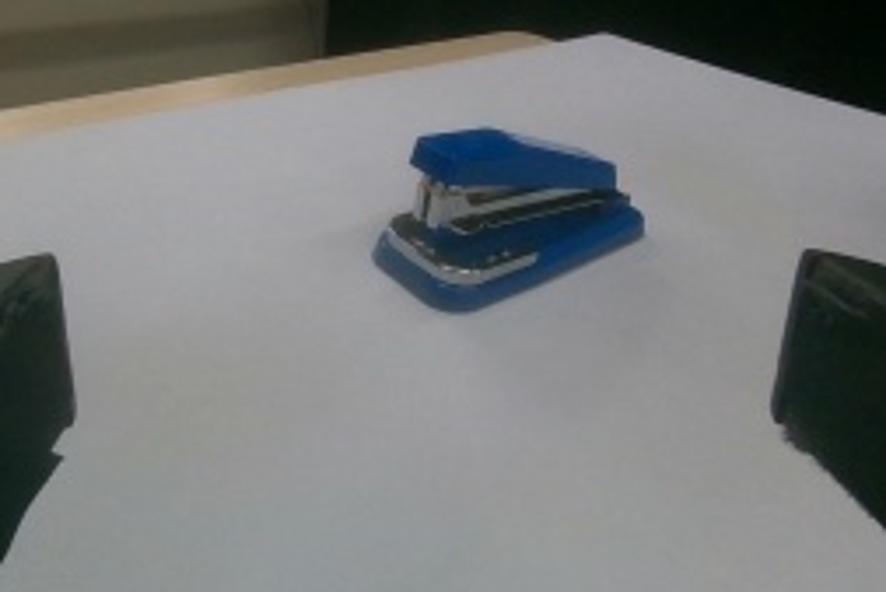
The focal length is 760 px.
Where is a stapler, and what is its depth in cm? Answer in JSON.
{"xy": [520, 211], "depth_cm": 32.5}
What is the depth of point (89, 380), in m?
0.25
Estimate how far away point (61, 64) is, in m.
1.53
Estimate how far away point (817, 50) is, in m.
0.83
